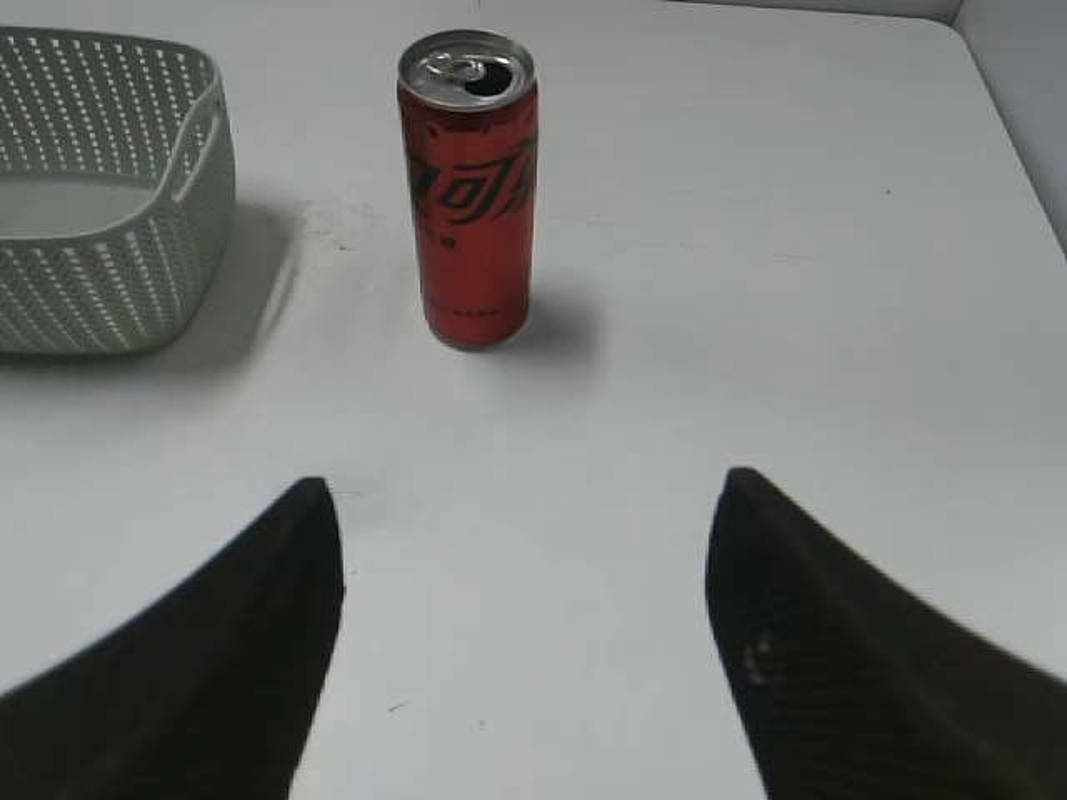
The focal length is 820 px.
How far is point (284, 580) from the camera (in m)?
0.093
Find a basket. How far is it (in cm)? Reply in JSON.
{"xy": [117, 150], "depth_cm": 44.9}
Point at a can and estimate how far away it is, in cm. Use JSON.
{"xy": [469, 84], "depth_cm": 30.9}
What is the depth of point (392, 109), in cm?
52.9
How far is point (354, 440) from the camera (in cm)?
36.9
